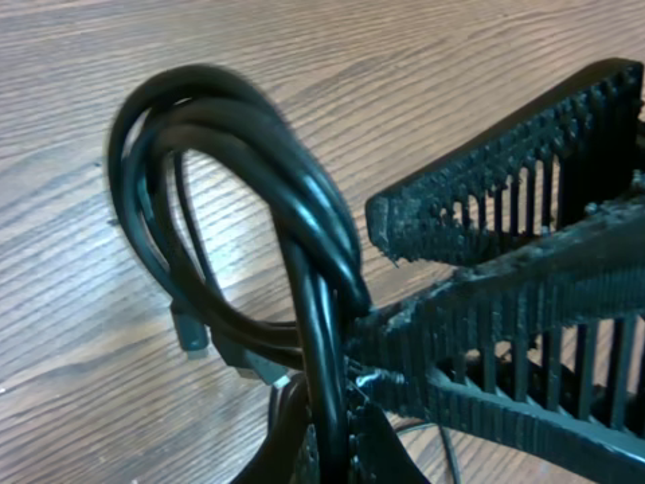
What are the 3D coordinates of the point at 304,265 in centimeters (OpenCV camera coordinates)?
(-0.3, 0.4, 7.0)

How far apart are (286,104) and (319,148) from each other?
0.142 feet

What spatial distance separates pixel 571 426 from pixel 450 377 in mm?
20

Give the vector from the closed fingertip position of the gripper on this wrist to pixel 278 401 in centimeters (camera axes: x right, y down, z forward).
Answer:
(-3.2, 7.1, 19.5)

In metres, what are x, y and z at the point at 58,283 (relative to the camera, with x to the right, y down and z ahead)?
(-0.156, 0.024, 0.263)

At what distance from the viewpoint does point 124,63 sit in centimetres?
30.9

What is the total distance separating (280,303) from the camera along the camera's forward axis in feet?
1.008

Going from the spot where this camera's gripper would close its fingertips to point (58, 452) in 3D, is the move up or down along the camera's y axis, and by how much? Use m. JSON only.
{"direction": "down", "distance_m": 0.081}

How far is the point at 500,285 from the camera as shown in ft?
0.205

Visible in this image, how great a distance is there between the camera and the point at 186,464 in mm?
263

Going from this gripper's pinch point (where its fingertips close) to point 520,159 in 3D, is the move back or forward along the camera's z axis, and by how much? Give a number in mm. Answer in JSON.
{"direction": "forward", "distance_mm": 19}

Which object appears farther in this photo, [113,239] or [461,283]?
[113,239]

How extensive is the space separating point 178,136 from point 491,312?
0.061 meters

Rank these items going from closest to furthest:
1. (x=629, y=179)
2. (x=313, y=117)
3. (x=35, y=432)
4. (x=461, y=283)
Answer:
(x=461, y=283) < (x=629, y=179) < (x=35, y=432) < (x=313, y=117)

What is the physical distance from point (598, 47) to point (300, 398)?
2.069ft

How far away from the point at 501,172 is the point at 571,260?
0.064 m

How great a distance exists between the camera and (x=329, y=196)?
0.229 ft

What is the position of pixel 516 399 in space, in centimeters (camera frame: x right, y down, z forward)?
(3.2, 2.6, 7.1)

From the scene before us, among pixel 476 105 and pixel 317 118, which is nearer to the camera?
pixel 317 118

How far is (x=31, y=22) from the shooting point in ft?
0.962

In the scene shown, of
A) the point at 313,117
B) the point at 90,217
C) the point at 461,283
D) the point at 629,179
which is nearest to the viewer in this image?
the point at 461,283

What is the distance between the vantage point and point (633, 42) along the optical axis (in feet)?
1.841

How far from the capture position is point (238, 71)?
1.113 ft

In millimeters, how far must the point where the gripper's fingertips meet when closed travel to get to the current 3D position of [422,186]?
60

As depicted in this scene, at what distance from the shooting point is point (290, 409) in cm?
7.5

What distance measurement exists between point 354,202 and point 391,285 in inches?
2.84
